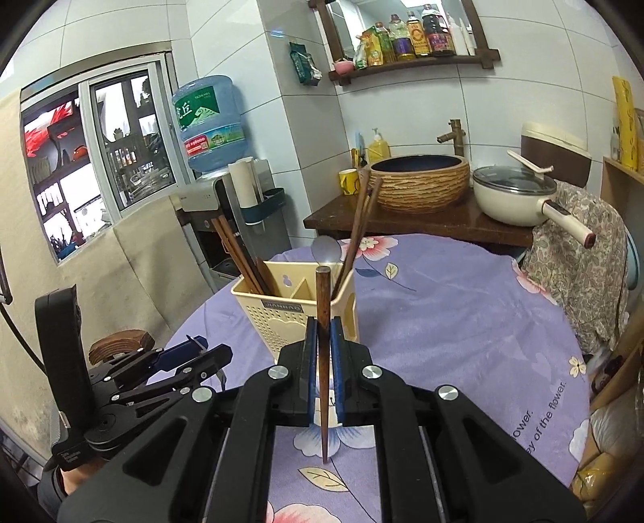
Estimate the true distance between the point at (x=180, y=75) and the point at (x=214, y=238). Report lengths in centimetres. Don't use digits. Eighty-six centimetres.
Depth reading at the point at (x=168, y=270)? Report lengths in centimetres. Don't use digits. Ninety-six centimetres.
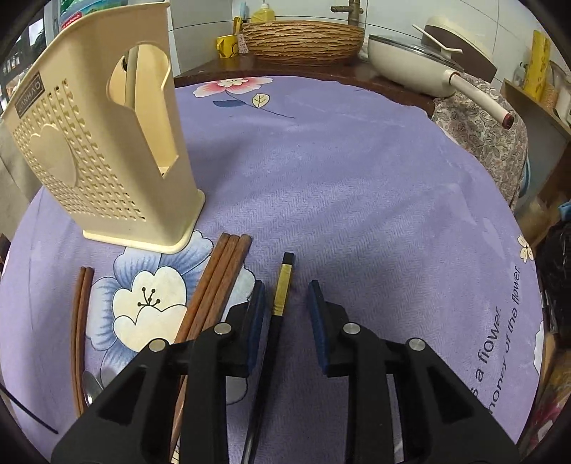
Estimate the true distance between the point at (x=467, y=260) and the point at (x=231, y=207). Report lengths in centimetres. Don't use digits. Nineteen centimetres.
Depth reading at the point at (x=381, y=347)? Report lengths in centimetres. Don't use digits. Six centimetres.
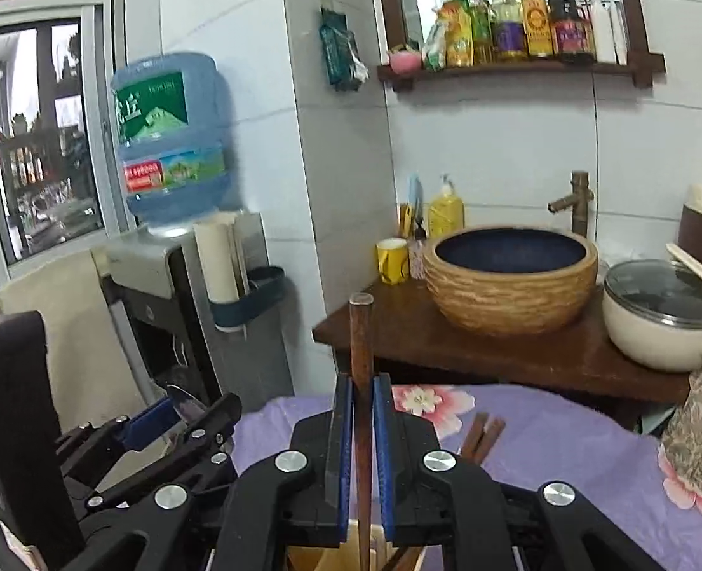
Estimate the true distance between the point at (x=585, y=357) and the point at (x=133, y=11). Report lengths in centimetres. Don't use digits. One hundred forty-three centimetres.
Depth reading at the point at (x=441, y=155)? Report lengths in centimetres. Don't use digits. One hundred four centimetres.
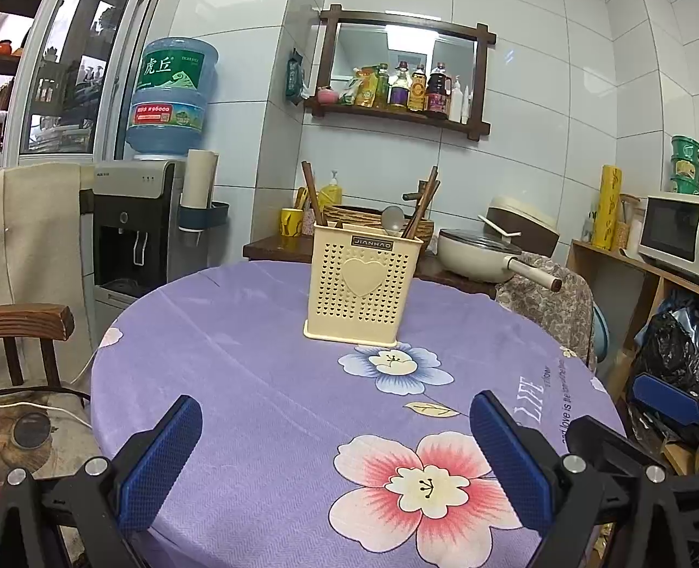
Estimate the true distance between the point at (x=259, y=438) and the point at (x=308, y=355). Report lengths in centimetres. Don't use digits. Sixteen centimetres.
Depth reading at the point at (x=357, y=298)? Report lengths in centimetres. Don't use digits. Forty-four centimetres.
